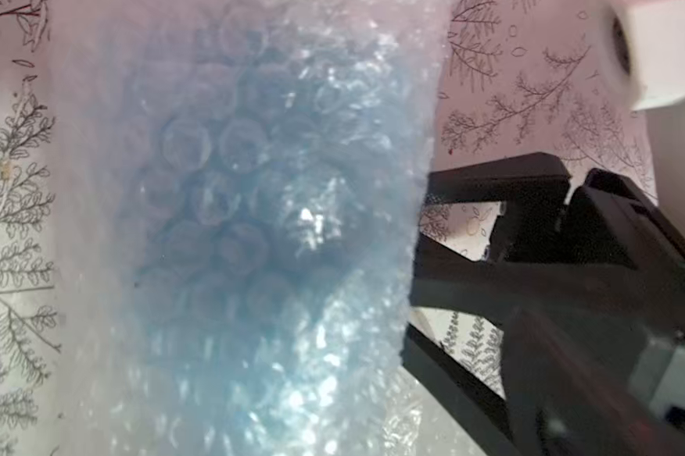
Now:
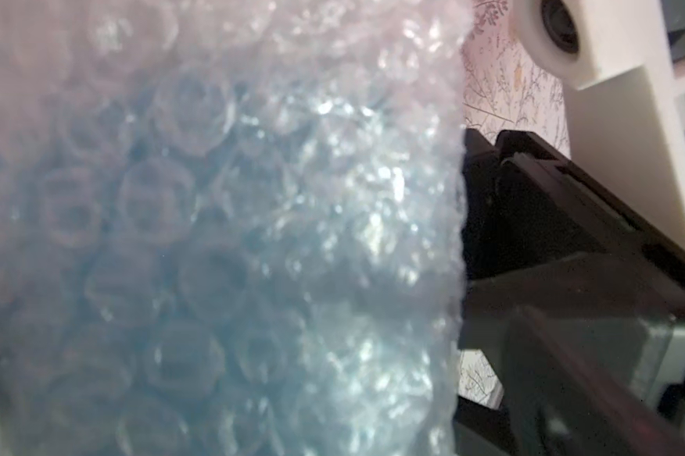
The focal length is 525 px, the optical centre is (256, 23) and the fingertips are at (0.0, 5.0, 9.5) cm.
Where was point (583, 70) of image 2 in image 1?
[633, 90]
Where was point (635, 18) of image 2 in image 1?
out of view
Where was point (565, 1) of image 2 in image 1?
[620, 19]
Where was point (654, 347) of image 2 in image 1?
[654, 358]
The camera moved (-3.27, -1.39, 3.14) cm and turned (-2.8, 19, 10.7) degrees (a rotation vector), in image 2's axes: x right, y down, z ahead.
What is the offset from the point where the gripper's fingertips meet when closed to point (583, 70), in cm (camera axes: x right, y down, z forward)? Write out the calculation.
Same point in image 1: (633, 90)
Lens distortion: small
Without the rotation = (633, 90) rotated by (2.8, -19, -10.7) degrees = (416, 10)
Parallax in x = 416 - 583 = -167 px
Pixels from centre = 416 - 256 = 160 px
Depth = (focal length × move right - pixels from centre × move ahead) / parallax = (525 × (-3.27) - 160 × 3.14) / (-167) = (-1716.75 - 502.4) / (-167) = -2219.15 / (-167) = 13.3 cm
Right of the camera = (x - centre x) × depth / focal length = (583 - 256) × 13.3 / 525 = 8.3 cm
Down from the camera = (y - centre y) × depth / focal length = (70 - 23) × 13.3 / 525 = 1.2 cm
Offset = (right, down, depth) - fingertips = (8.3, 1.2, 13.3) - (0.0, 5.0, 9.5) = (8.3, -3.8, 3.8) cm
Between the fingers? no
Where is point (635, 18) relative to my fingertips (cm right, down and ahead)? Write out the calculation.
Same point in image 1: out of view, so can't triangulate
Depth by eye ≈ 13.5 cm
Right of the camera = (x - centre x) × depth / focal length = (635 - 256) × 13.5 / 525 = 9.7 cm
Down from the camera = (y - centre y) × depth / focal length = (18 - 23) × 13.5 / 525 = -0.1 cm
Offset = (right, down, depth) - fingertips = (9.7, -0.1, 13.5) - (0.0, 5.0, 9.5) = (9.7, -5.1, 4.0) cm
Between the fingers? no
